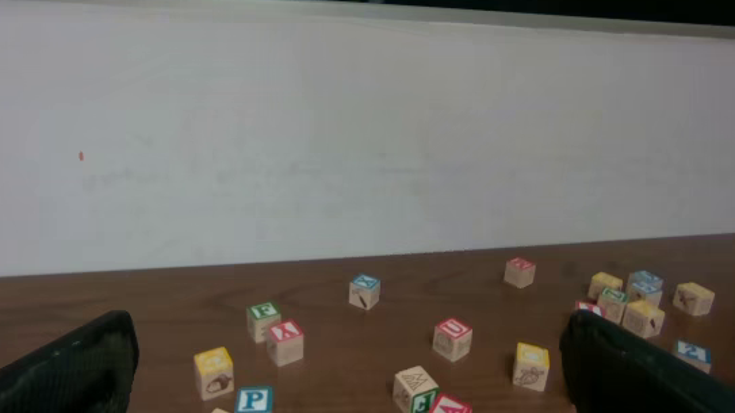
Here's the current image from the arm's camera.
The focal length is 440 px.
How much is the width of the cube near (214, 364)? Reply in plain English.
Maybe 3.2 cm.
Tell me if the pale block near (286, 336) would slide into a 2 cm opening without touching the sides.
No.
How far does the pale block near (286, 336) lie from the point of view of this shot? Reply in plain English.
It's roughly 45.5 cm from the lens.
